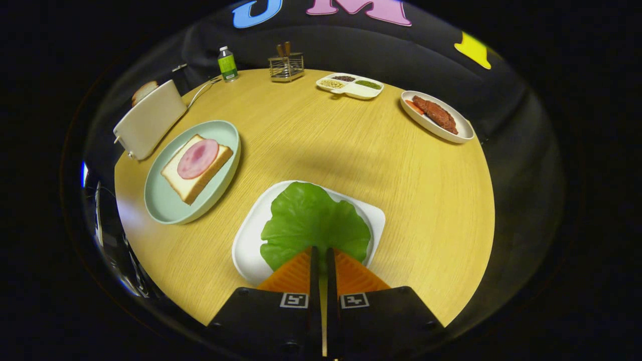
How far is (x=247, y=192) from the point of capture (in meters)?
0.205

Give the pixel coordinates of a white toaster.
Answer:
[151,120]

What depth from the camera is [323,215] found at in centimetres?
16.3

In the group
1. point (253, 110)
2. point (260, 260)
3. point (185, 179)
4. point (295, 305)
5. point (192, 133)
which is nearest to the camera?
point (295, 305)

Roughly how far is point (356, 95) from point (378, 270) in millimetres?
379

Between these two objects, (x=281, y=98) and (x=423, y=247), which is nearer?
(x=423, y=247)

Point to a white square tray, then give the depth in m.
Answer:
(249,240), 0.158 m

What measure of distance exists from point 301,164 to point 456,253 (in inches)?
10.79

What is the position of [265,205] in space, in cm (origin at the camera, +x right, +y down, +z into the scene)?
(-7.1, 2.5, 18.3)

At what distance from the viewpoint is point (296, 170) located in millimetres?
224

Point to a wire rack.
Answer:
[287, 66]

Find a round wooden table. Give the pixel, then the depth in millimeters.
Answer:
(325, 141), 254 millimeters

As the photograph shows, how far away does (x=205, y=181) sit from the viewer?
7.38 inches

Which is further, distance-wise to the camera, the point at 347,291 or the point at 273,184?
the point at 273,184

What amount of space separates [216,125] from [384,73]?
53.9 centimetres

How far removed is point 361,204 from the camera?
18.3 centimetres

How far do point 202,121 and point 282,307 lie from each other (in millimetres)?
451

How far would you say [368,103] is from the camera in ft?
1.055

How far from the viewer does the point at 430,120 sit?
28.8cm

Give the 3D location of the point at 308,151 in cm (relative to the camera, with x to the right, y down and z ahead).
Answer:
(-2.6, -6.2, 24.3)

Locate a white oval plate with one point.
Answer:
[463, 132]

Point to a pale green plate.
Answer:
(165, 208)

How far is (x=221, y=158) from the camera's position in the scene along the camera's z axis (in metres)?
0.200
